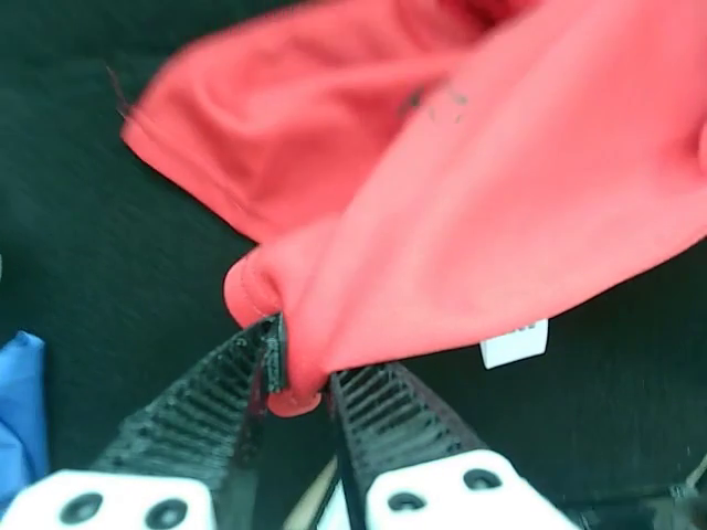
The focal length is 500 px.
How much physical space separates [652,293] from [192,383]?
21.0 centimetres

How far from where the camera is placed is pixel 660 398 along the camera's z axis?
0.237 m

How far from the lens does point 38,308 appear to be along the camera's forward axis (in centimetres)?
23.8

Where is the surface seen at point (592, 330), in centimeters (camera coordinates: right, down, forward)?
(11.5, 3.3, 23.0)

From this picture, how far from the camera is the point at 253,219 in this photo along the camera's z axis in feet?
0.702

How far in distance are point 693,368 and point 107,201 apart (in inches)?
10.96

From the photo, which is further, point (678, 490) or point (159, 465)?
point (678, 490)

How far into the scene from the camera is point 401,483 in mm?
77

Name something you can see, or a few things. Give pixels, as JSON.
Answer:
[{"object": "white label", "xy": [516, 343]}]

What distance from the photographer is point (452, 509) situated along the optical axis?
0.072m

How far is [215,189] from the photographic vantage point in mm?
212

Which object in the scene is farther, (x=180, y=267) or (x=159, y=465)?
(x=180, y=267)

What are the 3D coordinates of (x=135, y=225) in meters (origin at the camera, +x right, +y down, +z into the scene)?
(-0.093, -0.014, 0.227)

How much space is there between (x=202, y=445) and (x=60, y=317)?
0.625ft

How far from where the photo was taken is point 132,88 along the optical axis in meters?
0.213

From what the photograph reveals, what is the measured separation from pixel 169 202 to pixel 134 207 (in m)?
0.017

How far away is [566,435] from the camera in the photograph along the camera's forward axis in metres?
0.243
